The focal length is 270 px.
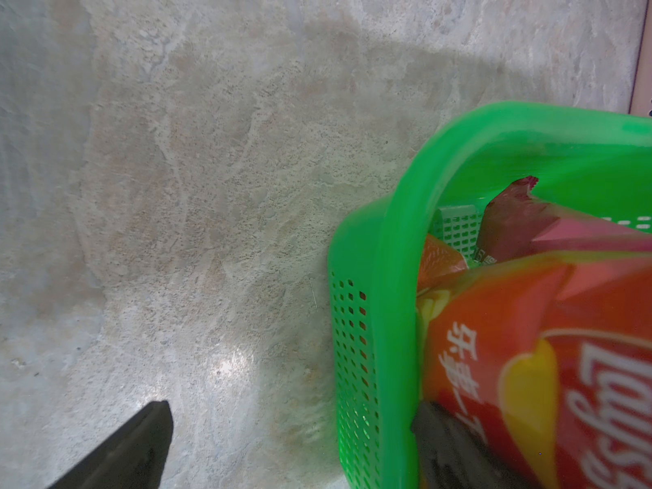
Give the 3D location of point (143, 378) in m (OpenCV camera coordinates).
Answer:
(-0.098, 0.067, 0.133)

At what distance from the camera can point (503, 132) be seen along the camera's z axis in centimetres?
11.2

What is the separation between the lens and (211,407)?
15.3 centimetres

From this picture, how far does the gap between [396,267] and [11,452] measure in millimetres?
187

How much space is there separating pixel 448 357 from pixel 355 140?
0.477ft

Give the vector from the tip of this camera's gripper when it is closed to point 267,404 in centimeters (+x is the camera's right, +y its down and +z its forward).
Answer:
(-2.8, 4.5, 8.1)

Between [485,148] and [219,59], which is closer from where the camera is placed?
[485,148]

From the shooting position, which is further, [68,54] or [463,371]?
[68,54]

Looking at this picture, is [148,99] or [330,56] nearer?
[148,99]

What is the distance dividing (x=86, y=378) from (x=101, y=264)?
5.4 cm

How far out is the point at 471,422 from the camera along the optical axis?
0.079 metres

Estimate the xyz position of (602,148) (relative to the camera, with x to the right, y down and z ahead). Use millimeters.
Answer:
(138, -45, 158)

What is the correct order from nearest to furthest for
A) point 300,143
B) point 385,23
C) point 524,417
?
point 524,417 → point 300,143 → point 385,23

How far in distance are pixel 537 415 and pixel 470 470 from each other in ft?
0.065

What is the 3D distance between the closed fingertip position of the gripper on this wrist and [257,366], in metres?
0.084

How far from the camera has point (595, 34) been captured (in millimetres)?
357

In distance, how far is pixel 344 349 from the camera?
170 millimetres

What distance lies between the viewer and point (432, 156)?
0.100 metres

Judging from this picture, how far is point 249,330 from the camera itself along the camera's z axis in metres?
0.163

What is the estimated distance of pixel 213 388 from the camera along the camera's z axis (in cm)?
15.3

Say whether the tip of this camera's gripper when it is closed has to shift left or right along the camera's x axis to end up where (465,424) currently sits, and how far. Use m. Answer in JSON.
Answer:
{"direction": "right", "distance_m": 0.050}

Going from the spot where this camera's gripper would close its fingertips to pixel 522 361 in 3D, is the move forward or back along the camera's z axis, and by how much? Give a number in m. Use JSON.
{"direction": "back", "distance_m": 0.023}

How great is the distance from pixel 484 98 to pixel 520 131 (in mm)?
177

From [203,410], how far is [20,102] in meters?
0.165

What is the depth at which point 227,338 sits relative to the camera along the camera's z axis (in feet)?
0.510

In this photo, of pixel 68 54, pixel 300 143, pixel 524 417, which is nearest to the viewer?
pixel 524 417

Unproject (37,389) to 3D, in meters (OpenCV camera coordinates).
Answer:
(-0.134, 0.063, 0.109)
